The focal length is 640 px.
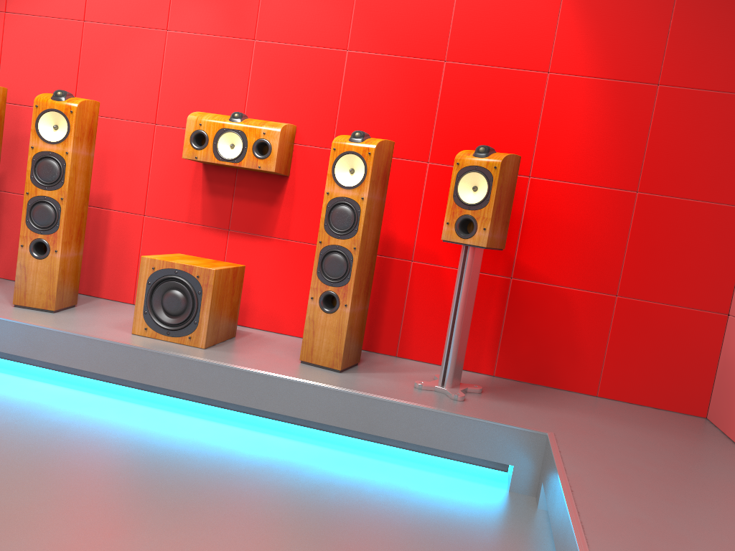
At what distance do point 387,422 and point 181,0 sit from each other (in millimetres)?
2460

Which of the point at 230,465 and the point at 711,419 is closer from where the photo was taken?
the point at 230,465

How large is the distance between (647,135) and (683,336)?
3.15ft

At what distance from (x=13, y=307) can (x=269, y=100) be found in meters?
1.62

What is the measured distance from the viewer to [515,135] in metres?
3.09

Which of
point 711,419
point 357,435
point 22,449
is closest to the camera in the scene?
point 22,449

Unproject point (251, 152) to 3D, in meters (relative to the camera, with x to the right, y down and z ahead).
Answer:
(-0.57, -0.60, 3.11)

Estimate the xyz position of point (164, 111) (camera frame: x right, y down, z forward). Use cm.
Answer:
(-109, -89, 344)

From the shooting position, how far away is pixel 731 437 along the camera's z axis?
2692mm

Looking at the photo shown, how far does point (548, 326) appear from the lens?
312 centimetres

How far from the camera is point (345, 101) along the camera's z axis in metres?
3.24

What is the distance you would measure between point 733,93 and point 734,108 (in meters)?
0.07

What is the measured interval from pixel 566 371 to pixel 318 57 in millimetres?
2006

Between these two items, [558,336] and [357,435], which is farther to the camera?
[558,336]

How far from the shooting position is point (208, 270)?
110 inches

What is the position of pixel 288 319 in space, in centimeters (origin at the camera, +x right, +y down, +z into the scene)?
(-42, 23, 337)

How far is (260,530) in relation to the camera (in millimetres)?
1847

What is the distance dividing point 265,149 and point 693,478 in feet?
7.96

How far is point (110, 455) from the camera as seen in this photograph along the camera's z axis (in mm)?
2180

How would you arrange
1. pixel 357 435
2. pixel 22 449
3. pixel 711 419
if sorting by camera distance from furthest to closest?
pixel 711 419 → pixel 357 435 → pixel 22 449

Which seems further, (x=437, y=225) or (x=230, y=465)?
(x=437, y=225)

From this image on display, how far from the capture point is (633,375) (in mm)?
3055

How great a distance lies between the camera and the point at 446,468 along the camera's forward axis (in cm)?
255
